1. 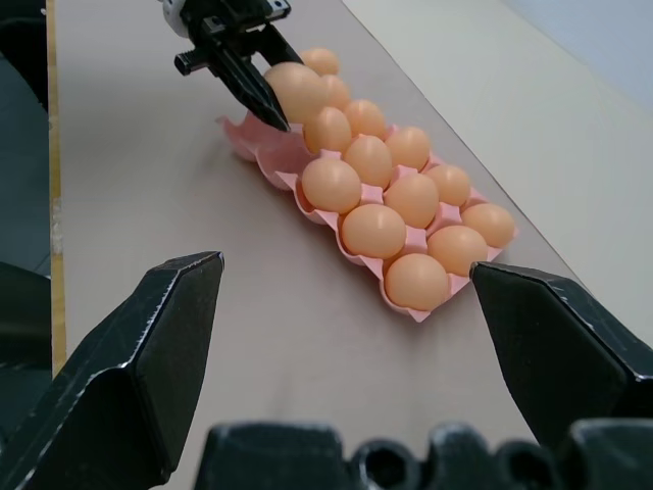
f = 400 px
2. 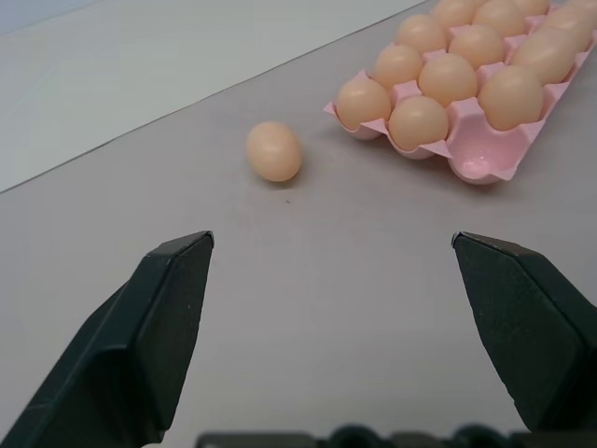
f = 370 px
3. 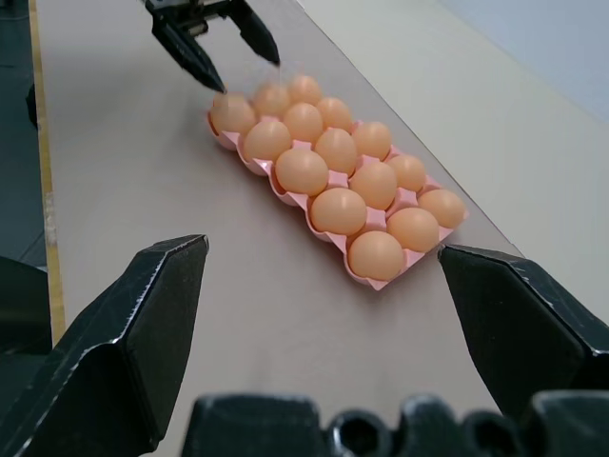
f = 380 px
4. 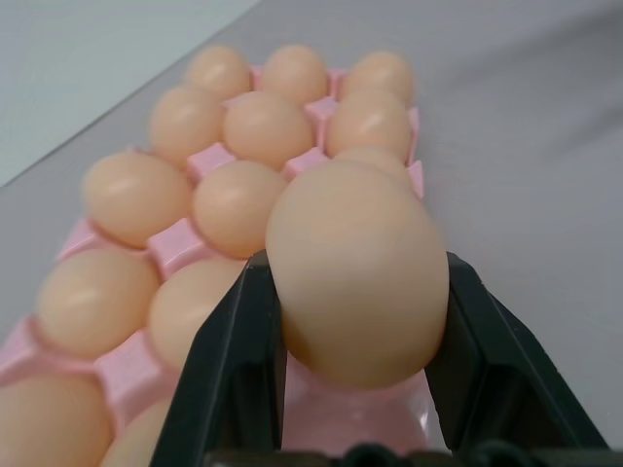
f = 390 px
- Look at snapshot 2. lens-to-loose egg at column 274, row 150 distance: 0.249 m
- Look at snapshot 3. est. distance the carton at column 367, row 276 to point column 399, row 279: 0.044 m
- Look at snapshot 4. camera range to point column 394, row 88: 0.197 m
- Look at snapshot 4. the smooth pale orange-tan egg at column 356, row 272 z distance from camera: 0.066 m
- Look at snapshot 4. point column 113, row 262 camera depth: 0.125 m
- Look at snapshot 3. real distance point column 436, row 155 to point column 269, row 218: 0.227 m
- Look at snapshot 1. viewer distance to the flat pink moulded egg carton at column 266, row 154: 0.326 m
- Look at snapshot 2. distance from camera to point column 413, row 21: 0.293 m
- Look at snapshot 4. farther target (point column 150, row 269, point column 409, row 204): point column 150, row 269
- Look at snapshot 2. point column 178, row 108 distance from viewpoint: 0.343 m
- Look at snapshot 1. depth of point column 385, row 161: 0.318 m
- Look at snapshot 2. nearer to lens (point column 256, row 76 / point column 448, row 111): point column 448, row 111
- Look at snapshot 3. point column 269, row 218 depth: 0.318 m
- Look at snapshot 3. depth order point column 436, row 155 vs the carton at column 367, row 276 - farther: point column 436, row 155
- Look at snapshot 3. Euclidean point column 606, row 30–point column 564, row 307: 0.714 m
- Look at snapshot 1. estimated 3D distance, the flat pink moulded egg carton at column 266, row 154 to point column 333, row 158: 0.059 m
